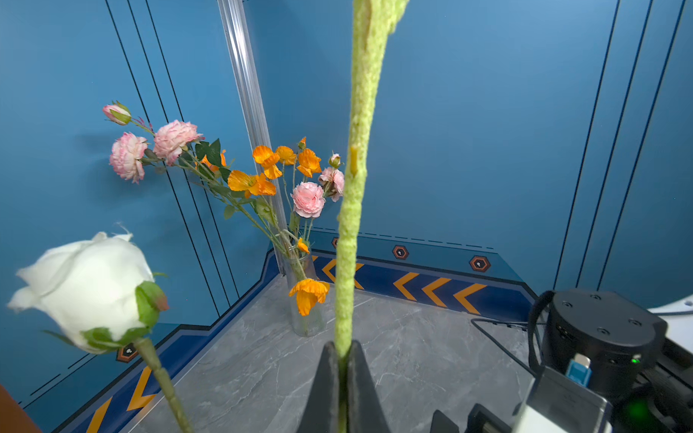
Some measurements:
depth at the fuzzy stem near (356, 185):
0.072 m
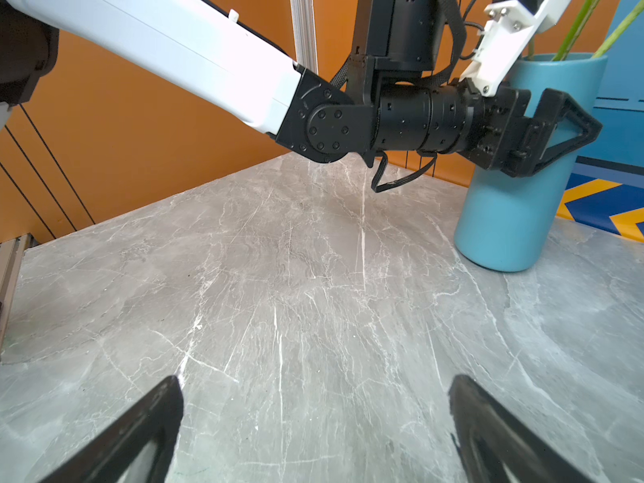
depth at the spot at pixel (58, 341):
0.321 m
